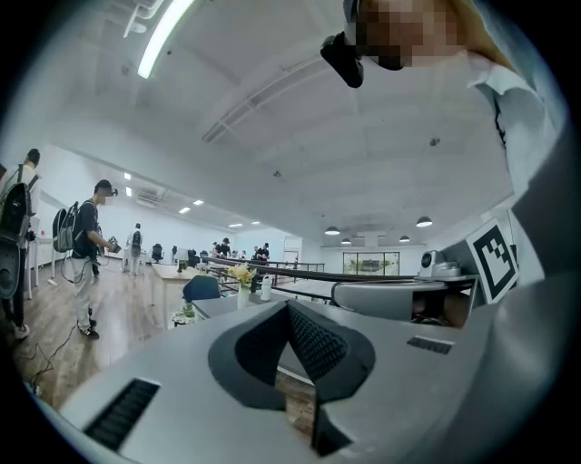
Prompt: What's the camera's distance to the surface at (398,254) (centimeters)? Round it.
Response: 566

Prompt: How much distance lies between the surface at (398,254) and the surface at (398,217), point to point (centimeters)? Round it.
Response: 179

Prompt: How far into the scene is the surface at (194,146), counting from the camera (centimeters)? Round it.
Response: 215

